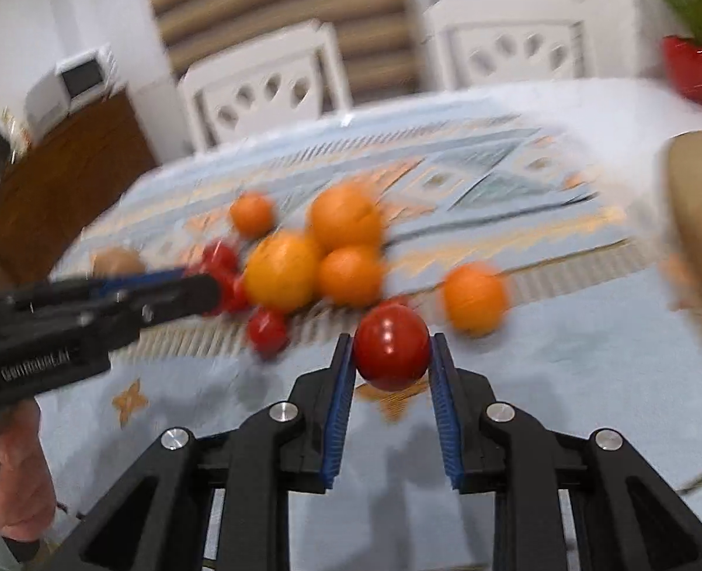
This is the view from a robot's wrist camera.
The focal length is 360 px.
In this image, which is closer: the point at (x=646, y=498) or the point at (x=491, y=145)?
Options: the point at (x=646, y=498) | the point at (x=491, y=145)
=> the point at (x=646, y=498)
Is the point at (x=320, y=506) more than 100mm from where the picture was taken?
Options: Yes | No
=> Yes
distance camera the point at (x=614, y=409)
Options: 290mm | 138mm
=> 138mm
camera to the point at (x=640, y=276) distance pls
Options: 32mm | 180mm | 56mm | 101mm
=> 180mm
The point at (x=414, y=26) or the point at (x=555, y=11), farther from camera?
Options: the point at (x=414, y=26) | the point at (x=555, y=11)
=> the point at (x=414, y=26)
